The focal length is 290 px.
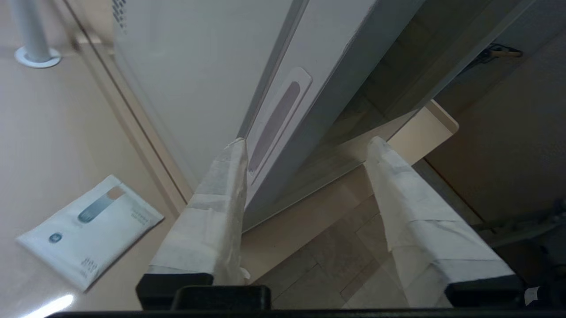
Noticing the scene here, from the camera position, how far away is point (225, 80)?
27.2 cm

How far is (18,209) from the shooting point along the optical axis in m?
0.363

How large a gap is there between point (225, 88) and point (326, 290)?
4.006 feet

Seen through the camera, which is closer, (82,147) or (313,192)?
(82,147)

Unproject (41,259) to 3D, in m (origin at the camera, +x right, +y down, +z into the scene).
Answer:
(-0.286, 0.114, 0.342)

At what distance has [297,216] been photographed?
0.511 m

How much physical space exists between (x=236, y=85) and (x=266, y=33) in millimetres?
63

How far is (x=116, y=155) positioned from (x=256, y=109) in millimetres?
310

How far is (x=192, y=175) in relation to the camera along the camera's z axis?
41.8 centimetres

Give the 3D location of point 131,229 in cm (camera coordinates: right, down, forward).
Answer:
(-20.6, 8.8, 39.1)

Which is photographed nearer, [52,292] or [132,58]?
[52,292]

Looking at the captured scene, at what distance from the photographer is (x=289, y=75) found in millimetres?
211

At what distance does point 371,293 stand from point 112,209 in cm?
129.8

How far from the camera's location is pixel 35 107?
1.475 feet

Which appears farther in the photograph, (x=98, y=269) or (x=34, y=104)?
(x=34, y=104)

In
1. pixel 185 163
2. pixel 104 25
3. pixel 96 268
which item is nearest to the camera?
pixel 96 268

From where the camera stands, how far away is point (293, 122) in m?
0.225

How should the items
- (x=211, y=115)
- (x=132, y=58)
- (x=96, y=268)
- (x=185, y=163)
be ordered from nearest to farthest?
(x=211, y=115), (x=96, y=268), (x=185, y=163), (x=132, y=58)

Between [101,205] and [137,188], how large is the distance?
5.2 cm

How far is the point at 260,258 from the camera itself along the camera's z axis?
44.3 cm

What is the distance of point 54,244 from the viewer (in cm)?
35.1

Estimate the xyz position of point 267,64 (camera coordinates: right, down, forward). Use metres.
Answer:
(-0.012, -0.075, 0.220)

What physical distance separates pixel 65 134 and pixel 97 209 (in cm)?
14.3
